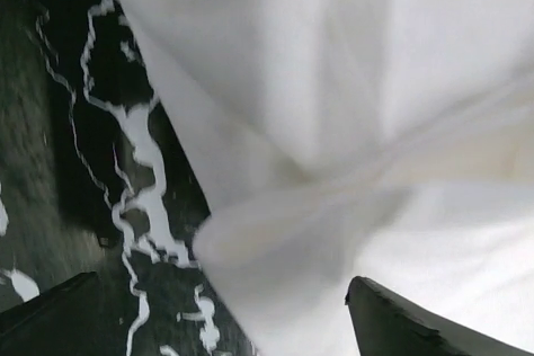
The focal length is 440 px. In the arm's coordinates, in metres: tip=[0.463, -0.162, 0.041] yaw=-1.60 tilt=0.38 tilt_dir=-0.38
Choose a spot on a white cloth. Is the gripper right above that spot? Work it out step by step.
White cloth: at (379, 112)
Where the gripper would land: (219, 252)
Offset right in the image ~ 0.052 m
Offset up in the image ~ 0.054 m
Image right, in the arm's axes = (cos(yaw), sin(yaw)) = (cos(-1.60), sin(-1.60)) = (-0.029, -1.000)
Image up, in the arm's axes = (-sin(yaw), cos(yaw)) = (1.000, -0.029)
Move = offset right * image right + offset up * image up = 0.052 * (-0.029, -1.000) + 0.054 * (1.000, -0.029) = (0.052, -0.054) m
New position = tip + move = (0.463, -0.162) + (0.052, -0.054) = (0.515, -0.216) m
Length of the move = sqrt(0.052**2 + (-0.054)**2) = 0.075 m
Lined up (within 0.02 m)? 0.075 >= 0.02, so no
